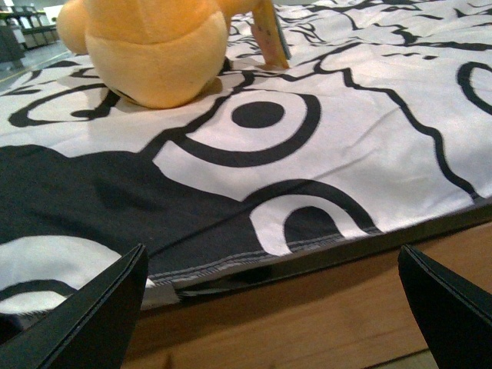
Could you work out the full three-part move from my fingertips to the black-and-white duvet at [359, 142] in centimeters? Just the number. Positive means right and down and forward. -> +5.9, -0.2, +9.4
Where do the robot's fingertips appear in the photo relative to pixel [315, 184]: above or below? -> below
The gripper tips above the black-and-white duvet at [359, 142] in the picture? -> no
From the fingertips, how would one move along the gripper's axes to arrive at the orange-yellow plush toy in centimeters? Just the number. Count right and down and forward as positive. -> -6.5, -4.8, +13.3
